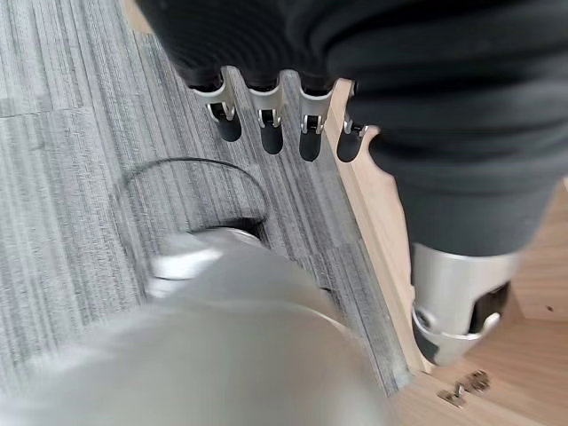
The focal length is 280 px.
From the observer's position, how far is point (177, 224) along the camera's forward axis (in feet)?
1.943

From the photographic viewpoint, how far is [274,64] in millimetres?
75

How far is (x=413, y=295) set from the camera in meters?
0.653

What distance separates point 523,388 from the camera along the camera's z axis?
0.464m

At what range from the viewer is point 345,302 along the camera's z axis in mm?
666

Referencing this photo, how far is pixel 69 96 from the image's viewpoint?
0.578m

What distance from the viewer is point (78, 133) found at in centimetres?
57.0

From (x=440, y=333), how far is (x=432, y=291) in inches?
0.55

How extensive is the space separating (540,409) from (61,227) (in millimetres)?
865

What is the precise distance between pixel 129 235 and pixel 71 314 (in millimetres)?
170

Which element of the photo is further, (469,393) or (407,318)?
(407,318)

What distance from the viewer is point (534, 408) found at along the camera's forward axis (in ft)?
1.362

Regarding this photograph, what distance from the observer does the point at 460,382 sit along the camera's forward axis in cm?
54.2

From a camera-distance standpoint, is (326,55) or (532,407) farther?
(532,407)

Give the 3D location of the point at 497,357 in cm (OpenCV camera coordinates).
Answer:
(43.3, 26.9, 57.3)

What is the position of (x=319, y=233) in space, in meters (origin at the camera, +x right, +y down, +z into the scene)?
(0.077, 0.015, 0.681)

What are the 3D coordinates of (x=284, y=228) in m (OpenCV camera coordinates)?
(-0.011, 0.002, 0.658)

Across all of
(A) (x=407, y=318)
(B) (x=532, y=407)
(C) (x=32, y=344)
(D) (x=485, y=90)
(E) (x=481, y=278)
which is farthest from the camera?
(A) (x=407, y=318)

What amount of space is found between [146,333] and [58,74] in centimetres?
67.2

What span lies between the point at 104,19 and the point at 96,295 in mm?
612

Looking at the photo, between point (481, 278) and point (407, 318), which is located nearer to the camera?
point (481, 278)

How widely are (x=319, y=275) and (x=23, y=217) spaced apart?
597 millimetres

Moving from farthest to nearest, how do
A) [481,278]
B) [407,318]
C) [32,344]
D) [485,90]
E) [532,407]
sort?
[407,318], [32,344], [532,407], [481,278], [485,90]
